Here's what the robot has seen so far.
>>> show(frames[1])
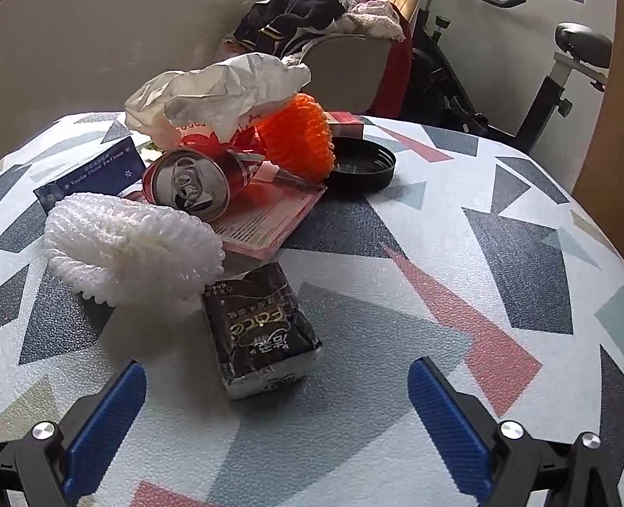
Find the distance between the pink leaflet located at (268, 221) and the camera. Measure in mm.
About 224 mm.
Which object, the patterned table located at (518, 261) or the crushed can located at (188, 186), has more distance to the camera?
The patterned table.
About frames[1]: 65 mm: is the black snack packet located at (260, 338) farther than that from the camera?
Yes.
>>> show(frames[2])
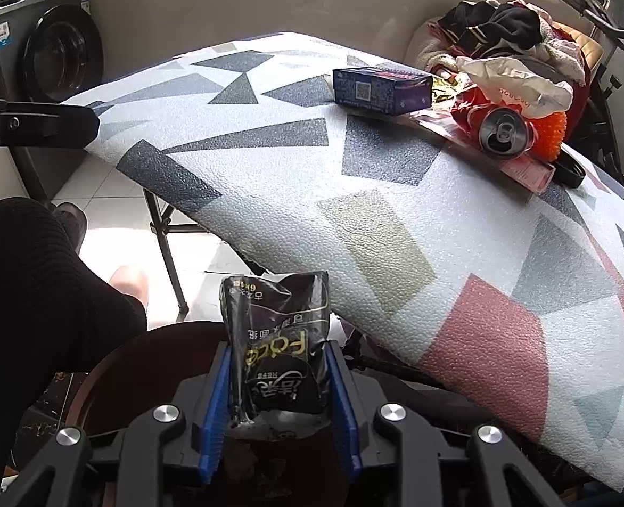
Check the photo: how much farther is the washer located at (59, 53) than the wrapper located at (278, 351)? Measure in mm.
About 670 mm.
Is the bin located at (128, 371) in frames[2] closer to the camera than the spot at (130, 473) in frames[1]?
No.
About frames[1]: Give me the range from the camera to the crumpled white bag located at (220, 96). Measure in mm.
About 134 mm.
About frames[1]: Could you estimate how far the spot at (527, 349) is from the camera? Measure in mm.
About 166 mm.
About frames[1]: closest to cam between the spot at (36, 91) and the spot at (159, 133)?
The spot at (159, 133).
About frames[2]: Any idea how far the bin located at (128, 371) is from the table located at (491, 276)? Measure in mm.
About 325 mm.
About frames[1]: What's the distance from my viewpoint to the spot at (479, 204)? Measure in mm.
About 295 mm.
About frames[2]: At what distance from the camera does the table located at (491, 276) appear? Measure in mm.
About 181 mm.
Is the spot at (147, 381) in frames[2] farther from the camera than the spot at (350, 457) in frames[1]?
Yes.
